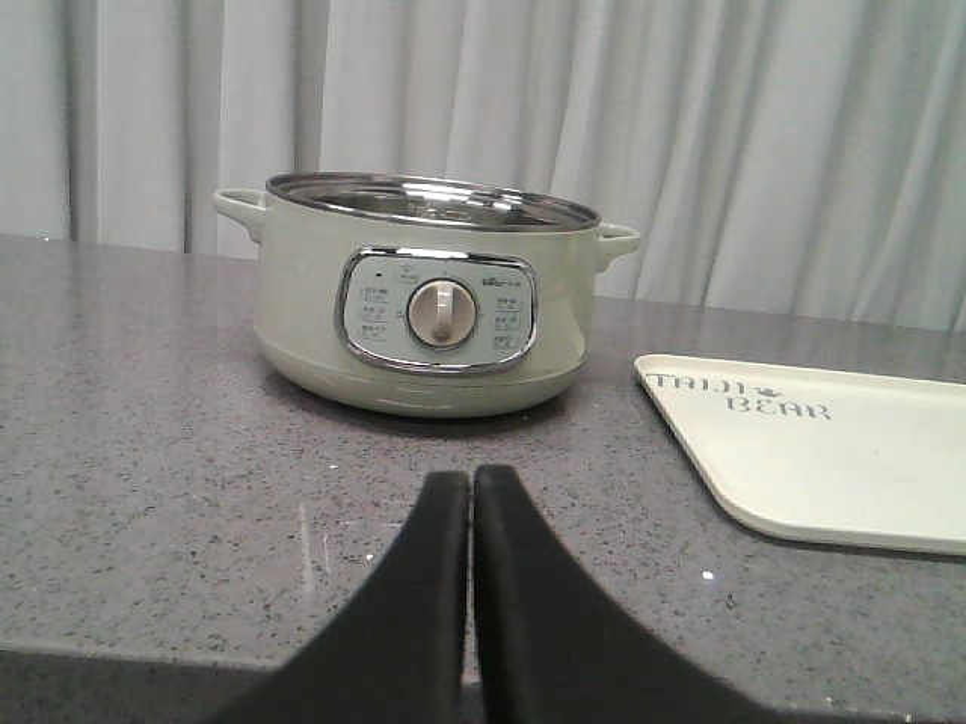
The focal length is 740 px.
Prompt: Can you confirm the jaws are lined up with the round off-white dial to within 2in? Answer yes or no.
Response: no

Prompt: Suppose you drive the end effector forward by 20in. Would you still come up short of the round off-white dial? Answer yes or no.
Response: no

